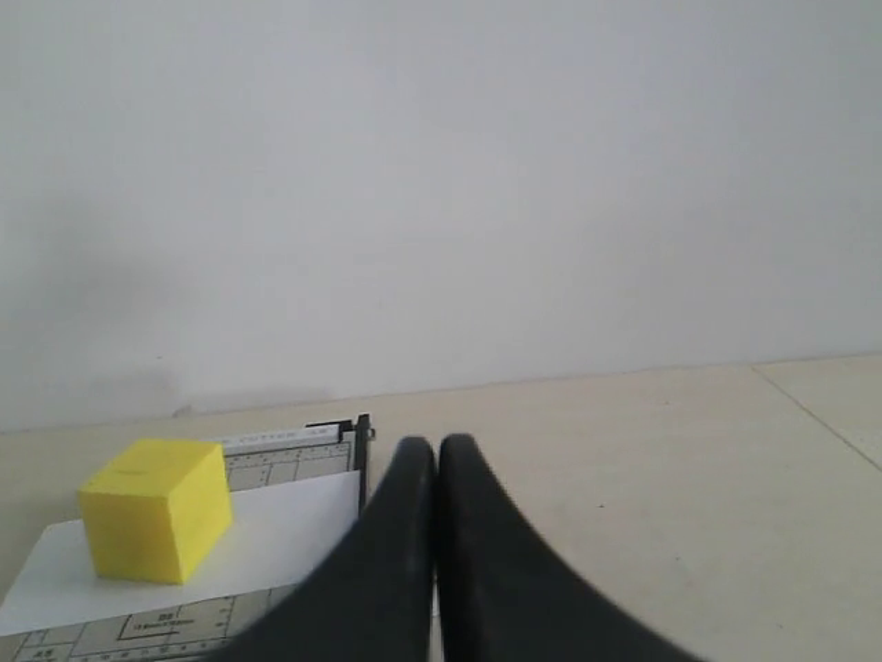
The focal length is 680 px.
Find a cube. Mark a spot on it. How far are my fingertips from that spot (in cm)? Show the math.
Where the fingertips would meet: pixel (435, 482), depth ≈ 12.0 cm
Cube: pixel (157, 506), depth ≈ 39.7 cm
Forward = object depth − fingertip depth = 39.7 − 12.0 = 27.7 cm
Right of the fingertips ≈ -16.2 cm
Down from the fingertips ≈ 8.7 cm
Distance = √(forward² + right² + down²) = √(27.7² + (-16.2)² + 8.7²) = 33.2 cm
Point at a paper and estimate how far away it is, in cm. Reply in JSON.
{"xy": [285, 527], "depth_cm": 45.8}
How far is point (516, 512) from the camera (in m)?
0.091
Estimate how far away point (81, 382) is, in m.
0.692
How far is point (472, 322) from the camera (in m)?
0.697
